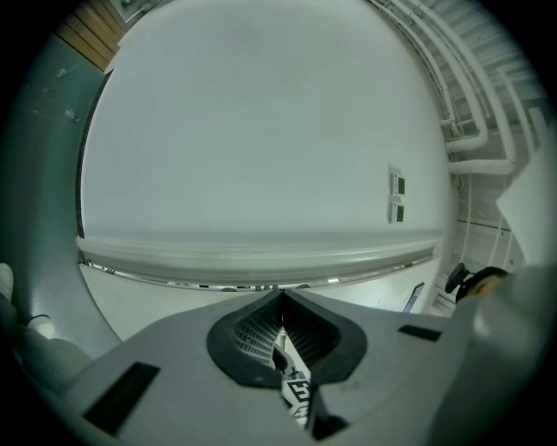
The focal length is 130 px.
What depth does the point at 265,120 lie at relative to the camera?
32.9 centimetres

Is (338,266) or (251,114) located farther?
(338,266)

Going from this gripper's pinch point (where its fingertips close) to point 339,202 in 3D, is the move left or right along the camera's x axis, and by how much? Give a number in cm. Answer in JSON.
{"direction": "right", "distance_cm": 18.4}

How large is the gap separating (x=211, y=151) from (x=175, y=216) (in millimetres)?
217

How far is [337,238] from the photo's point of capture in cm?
41.0

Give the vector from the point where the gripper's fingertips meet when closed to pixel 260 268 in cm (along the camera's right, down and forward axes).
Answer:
(-6.4, 7.7, 25.6)

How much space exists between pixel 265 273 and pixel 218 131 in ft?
1.446

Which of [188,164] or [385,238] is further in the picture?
[385,238]

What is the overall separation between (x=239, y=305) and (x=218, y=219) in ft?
1.034

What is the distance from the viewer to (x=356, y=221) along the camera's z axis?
416 mm

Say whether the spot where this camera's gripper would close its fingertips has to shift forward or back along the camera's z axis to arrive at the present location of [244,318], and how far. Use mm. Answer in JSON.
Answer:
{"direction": "back", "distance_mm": 46}

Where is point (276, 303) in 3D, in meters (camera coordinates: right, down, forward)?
(-0.003, 0.063, 0.095)

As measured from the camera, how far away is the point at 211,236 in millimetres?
351

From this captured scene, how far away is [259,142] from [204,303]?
499 mm

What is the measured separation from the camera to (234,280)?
1.181 feet

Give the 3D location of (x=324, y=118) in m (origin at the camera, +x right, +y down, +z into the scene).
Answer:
(0.145, -0.344, 0.352)

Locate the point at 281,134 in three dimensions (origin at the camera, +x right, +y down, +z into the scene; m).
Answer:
(0.005, -0.261, 0.342)

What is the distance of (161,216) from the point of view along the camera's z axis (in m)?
0.321

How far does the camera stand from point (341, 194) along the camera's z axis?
0.394 metres

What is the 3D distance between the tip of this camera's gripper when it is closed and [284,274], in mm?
288

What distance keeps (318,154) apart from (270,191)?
7.36 inches

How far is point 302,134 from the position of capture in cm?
35.0

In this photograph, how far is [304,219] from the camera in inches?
15.16

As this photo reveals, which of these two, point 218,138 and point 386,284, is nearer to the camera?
point 218,138

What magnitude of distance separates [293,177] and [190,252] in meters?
0.371
